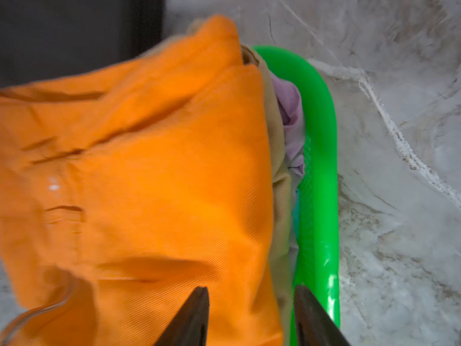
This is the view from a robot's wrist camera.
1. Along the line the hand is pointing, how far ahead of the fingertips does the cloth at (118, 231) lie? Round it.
Approx. 7 centimeters
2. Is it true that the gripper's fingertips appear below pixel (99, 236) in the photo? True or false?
True
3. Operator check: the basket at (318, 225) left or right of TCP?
Right
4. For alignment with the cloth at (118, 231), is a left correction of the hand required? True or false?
True
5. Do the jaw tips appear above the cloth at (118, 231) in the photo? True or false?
False
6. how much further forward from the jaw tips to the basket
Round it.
Approx. 7 centimeters
